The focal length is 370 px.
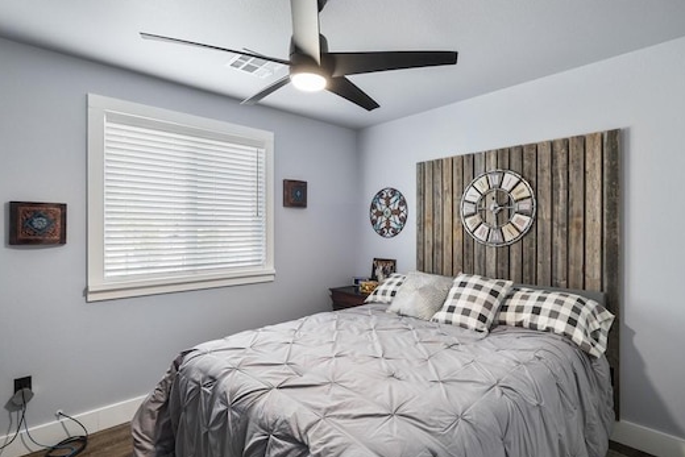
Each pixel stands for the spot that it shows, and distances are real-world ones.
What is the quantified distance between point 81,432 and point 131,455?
1.59 feet

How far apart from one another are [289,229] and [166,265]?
114cm

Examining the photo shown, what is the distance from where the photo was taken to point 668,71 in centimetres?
214

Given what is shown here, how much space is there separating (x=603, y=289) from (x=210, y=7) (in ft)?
9.53

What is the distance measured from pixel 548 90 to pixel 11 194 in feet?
12.1

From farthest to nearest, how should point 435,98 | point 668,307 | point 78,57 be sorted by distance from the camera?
point 435,98, point 78,57, point 668,307

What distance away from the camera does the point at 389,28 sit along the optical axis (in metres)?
2.10

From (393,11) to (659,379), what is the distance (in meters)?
2.70

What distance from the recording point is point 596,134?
2395 millimetres

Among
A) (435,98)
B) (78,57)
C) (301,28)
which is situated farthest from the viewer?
(435,98)

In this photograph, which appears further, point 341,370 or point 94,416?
point 94,416

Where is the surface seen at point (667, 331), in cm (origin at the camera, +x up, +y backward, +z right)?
(-63, -213, 200)

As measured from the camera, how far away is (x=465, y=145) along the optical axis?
322 cm

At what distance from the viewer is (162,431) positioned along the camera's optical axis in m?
1.98

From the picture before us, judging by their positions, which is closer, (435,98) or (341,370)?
(341,370)

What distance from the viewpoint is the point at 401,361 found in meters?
1.79

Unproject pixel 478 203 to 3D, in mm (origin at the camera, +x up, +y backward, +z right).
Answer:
(213, -3054, 1163)

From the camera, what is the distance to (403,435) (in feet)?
3.78

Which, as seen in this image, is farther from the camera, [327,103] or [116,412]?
[327,103]

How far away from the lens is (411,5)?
1.90m

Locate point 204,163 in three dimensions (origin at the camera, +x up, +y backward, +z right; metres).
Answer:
(0.55, -3.21, -1.15)

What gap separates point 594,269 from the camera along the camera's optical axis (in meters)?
2.40

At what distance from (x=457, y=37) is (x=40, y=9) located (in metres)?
2.28
